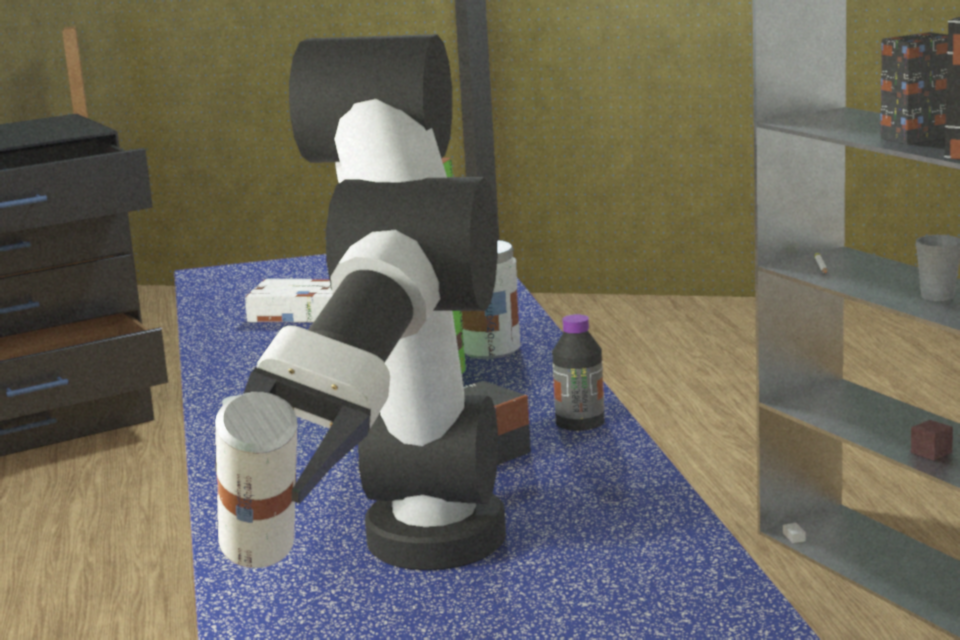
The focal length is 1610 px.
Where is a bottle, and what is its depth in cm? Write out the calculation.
Pixel: (578, 377)
Endpoints: (575, 315), (580, 430)
Apparent size = √((580 − 575)² + (430 − 315)²) = 115 px
Physical size ≈ 13.5 cm
Distance from the camera = focal length × physical size / apparent size = 1610 × 13.5 / 115 = 189.0 cm
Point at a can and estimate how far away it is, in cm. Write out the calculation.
Pixel: (256, 478)
Endpoints: (218, 480), (295, 480)
Apparent size = 295 − 218 = 77 px
Physical size ≈ 5.1 cm
Distance from the camera = focal length × physical size / apparent size = 1610 × 5.1 / 77 = 106.6 cm
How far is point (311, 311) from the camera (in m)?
2.340
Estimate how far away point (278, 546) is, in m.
1.126
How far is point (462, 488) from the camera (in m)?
1.533
